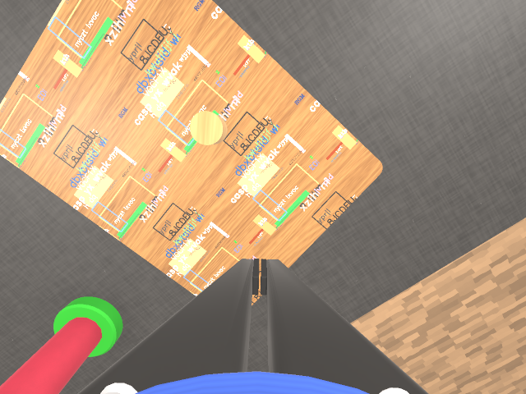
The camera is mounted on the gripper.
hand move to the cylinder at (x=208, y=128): Left 2.3in; up 2.9in; forward 7.3in.
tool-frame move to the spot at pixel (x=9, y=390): Left 9.8in; down 7.2in; forward 4.2in.
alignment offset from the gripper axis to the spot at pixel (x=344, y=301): Right 4.9in; down 6.8in.
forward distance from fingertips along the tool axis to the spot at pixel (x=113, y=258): 9.2in.
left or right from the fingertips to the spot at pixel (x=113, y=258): Left.
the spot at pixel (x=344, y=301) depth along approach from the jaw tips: 9.3in.
